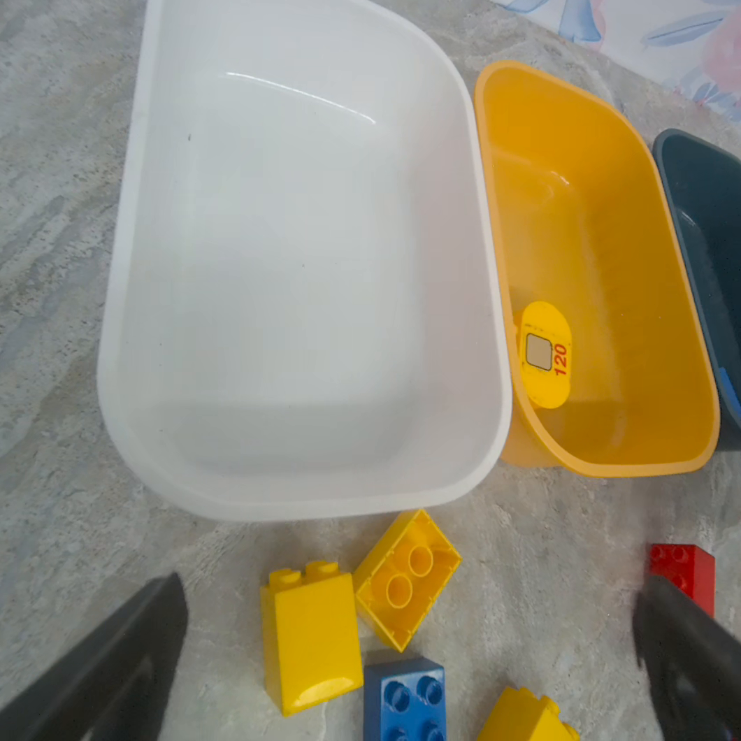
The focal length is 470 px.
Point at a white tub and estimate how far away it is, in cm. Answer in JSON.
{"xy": [305, 358], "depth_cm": 24.4}
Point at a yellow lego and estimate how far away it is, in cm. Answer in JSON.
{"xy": [310, 628], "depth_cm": 18.2}
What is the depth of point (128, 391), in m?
0.152
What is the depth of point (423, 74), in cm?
28.1
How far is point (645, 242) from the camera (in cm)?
34.3
